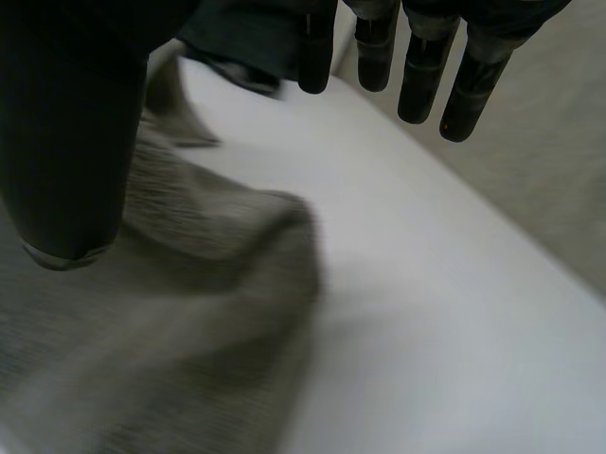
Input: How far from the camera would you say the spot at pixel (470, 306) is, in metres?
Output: 0.339 metres.
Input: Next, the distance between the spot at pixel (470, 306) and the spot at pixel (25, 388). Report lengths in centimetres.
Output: 32.7 centimetres.
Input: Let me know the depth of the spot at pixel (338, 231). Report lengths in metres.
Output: 0.346 metres.
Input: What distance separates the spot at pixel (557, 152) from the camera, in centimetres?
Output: 52.6 centimetres.
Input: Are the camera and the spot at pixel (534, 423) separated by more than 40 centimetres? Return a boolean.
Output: False
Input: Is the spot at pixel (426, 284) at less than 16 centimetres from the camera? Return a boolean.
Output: False
